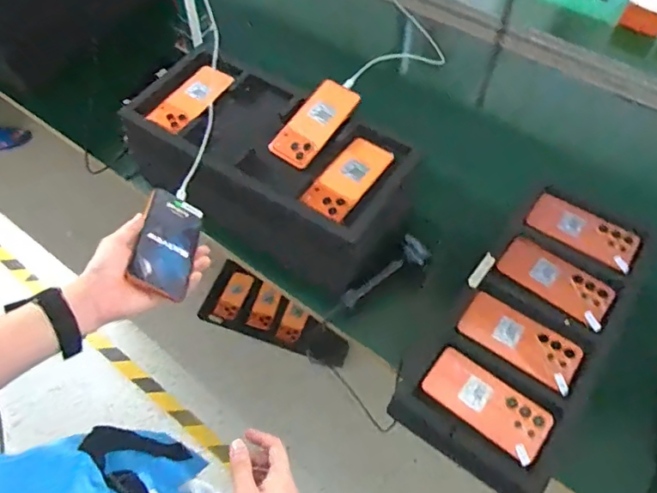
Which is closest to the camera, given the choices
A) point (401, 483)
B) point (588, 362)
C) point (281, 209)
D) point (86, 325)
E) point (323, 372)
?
point (86, 325)

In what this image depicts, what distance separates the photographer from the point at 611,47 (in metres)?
1.296

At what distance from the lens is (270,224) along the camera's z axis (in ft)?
2.979

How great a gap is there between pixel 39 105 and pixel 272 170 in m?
0.861

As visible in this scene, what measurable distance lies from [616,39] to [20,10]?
1.385 metres

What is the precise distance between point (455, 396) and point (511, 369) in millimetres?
96

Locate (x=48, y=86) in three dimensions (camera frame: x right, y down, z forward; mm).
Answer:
(-698, -399, 1302)

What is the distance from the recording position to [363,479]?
4.425 feet

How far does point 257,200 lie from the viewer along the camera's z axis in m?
0.893

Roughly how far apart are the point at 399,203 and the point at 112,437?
58.1 centimetres

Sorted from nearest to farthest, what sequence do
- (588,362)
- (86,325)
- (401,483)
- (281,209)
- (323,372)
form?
(86,325) < (588,362) < (281,209) < (401,483) < (323,372)

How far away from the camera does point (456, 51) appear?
1.717 meters

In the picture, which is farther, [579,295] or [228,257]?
[228,257]

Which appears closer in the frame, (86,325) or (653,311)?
(86,325)

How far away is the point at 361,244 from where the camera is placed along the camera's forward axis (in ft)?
2.996

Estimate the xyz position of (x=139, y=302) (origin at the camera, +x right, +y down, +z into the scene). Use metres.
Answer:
(-0.211, 0.063, 0.584)

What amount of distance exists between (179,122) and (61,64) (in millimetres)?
586

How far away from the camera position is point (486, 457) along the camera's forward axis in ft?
2.227

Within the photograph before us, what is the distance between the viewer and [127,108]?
0.898m

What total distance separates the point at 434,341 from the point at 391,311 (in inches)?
3.52

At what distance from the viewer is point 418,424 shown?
72.1 cm

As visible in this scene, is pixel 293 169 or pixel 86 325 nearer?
pixel 86 325

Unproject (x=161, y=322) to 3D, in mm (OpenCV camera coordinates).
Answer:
(-510, 231, 1592)
